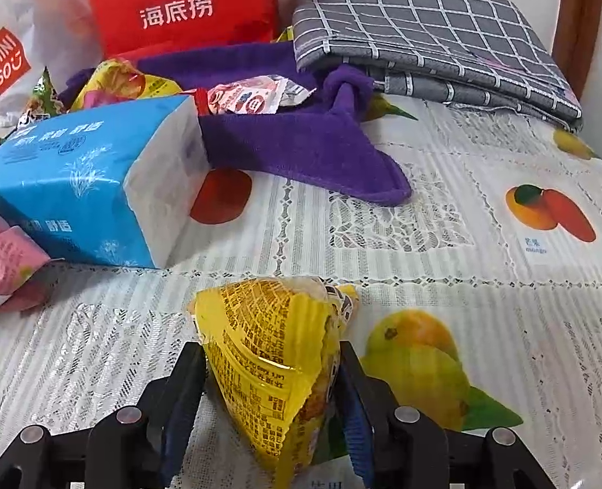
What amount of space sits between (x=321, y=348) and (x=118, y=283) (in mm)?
116

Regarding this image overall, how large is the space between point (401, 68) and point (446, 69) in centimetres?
4.4

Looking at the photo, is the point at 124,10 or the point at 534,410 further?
the point at 124,10

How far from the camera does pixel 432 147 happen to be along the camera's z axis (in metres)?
0.233

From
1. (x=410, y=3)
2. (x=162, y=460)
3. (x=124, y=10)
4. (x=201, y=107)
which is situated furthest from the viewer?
(x=410, y=3)

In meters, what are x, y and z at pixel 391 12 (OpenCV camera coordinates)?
(0.123, -0.296, 0.345)

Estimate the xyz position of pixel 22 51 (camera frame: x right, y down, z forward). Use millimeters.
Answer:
(-368, -278, 282)

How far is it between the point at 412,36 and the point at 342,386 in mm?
355

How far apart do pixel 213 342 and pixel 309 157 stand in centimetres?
12.9

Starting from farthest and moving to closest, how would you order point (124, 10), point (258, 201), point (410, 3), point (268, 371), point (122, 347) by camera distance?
point (410, 3), point (124, 10), point (258, 201), point (122, 347), point (268, 371)

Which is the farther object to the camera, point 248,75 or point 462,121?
point 248,75

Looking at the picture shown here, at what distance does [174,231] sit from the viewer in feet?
0.549

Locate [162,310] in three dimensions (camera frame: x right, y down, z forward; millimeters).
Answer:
(-62, 29, 140)

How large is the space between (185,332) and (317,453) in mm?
73

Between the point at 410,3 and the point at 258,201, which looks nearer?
the point at 258,201

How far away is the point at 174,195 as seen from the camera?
165 mm

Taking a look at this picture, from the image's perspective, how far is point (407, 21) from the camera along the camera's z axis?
0.337 metres

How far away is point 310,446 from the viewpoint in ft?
0.287

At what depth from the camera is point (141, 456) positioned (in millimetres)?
58

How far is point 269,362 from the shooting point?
0.083 m

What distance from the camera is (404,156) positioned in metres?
0.222

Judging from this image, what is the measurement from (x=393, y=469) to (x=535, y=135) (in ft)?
1.110

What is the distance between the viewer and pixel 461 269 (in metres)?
0.153
